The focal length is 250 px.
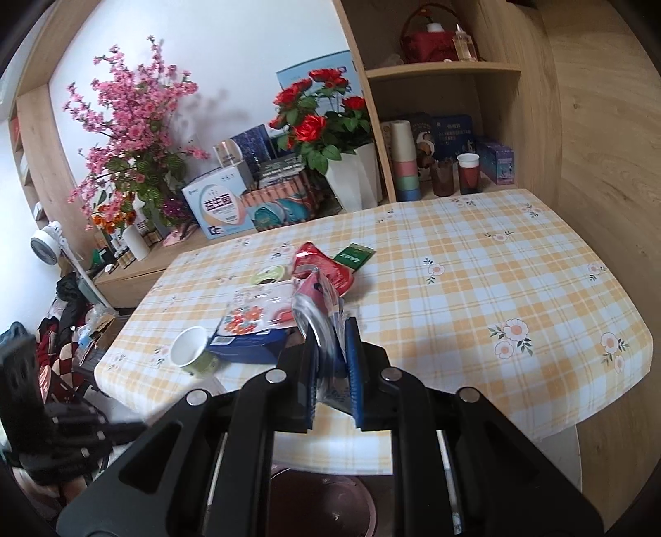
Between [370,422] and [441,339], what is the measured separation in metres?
0.283

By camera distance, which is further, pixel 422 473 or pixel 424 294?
pixel 424 294

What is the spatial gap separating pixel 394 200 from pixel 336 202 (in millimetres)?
242

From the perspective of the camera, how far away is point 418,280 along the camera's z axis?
409 mm

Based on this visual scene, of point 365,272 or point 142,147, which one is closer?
point 365,272

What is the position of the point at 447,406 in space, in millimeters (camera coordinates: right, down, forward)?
(38, 46, 67)

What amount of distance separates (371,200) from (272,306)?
17.90 inches

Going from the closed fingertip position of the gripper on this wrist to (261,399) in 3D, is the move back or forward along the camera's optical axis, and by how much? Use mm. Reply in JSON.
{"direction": "back", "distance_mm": 63}

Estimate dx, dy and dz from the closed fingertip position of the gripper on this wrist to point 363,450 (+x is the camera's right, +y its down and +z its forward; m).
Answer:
(0.035, 0.169, 0.096)

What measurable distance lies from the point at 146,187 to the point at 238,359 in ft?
3.573

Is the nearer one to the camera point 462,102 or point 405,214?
point 405,214

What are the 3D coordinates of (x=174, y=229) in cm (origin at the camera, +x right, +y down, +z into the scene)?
(-87.9, -19.9, 122.9)

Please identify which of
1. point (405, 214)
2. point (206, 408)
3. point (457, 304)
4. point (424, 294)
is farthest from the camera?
point (405, 214)

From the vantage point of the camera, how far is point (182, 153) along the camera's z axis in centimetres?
94.7

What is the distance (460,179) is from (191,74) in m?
1.159

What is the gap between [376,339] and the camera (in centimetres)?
34.3

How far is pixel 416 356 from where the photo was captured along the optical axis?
0.301m

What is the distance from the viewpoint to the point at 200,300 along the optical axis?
0.551 metres

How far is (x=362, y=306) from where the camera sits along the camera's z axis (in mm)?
400

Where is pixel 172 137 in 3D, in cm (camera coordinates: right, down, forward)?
(-78.0, -62.9, 96.2)

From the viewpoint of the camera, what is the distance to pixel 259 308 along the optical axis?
15.39 inches

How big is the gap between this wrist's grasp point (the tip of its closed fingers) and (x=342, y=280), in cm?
25.1

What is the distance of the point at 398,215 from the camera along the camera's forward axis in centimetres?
60.3

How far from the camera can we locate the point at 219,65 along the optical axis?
742mm

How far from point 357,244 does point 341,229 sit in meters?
0.088

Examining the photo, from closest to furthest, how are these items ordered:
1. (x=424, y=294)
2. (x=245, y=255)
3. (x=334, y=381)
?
1. (x=334, y=381)
2. (x=424, y=294)
3. (x=245, y=255)

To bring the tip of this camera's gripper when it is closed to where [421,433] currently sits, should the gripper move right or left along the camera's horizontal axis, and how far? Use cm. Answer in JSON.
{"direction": "right", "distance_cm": 2.2}
